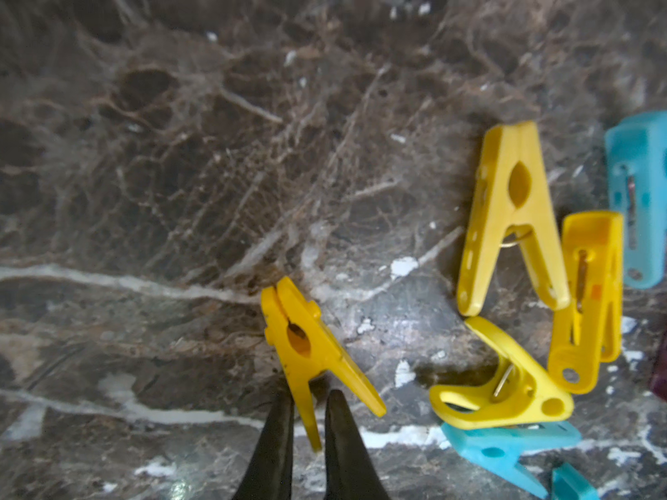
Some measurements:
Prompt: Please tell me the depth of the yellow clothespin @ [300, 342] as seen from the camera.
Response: Around 8.3 cm

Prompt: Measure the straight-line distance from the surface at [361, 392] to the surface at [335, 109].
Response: Around 7.9 cm

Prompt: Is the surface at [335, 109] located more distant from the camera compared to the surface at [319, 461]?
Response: No

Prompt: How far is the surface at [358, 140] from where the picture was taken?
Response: Around 8.4 cm

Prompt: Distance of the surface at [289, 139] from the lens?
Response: Around 7.9 cm

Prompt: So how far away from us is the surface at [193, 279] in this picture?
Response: Around 8.1 cm

